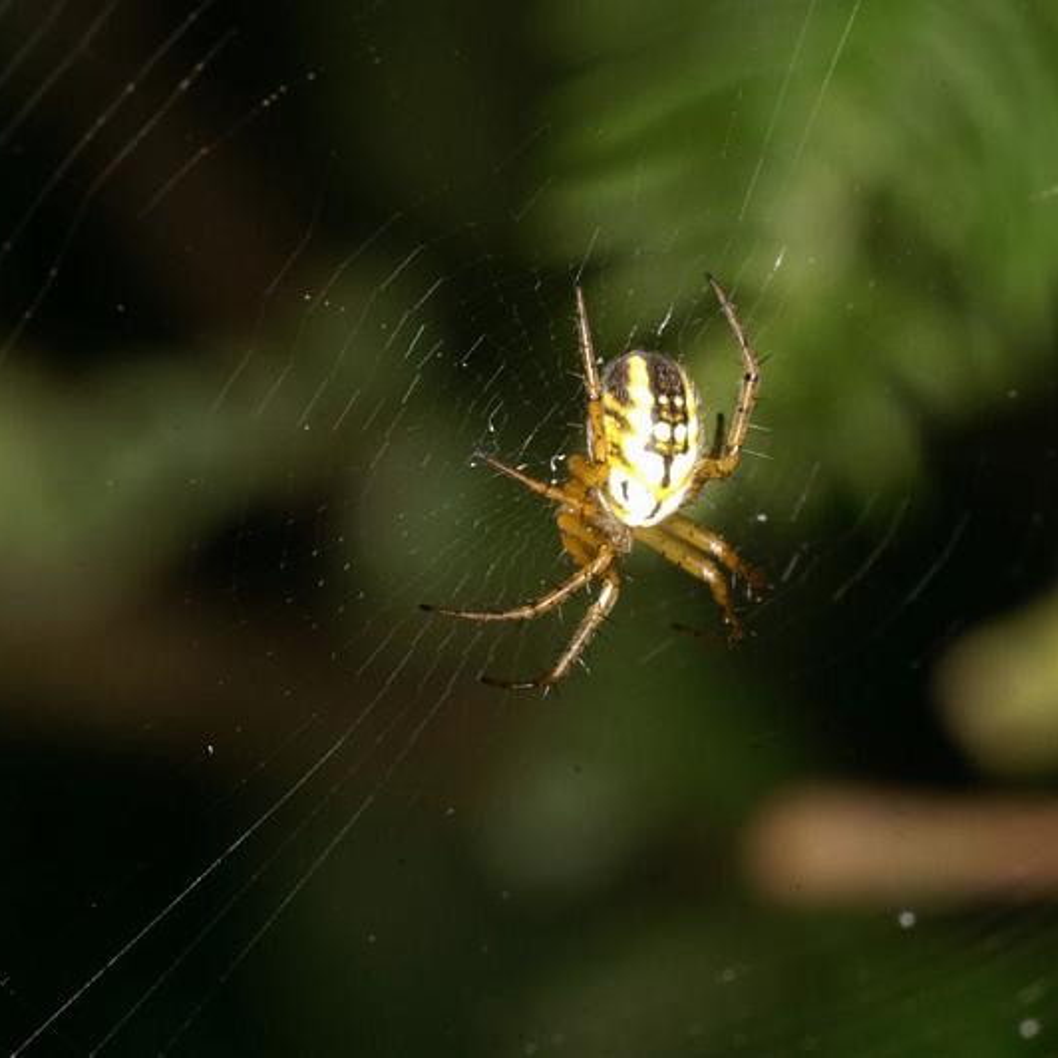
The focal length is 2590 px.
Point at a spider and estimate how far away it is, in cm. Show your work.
Pixel: (639, 486)
Edges: (547, 689), (718, 287)
Span in the image = √((718 - 547)² + (689 - 287)²) = 437 px
Actual span ≈ 1.0 cm
Depth = focal length × actual span / span in the image = 2590 × 1.0 / 437 = 5.9 cm
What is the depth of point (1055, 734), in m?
0.059
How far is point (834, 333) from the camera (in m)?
0.053
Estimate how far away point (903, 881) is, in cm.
5.7
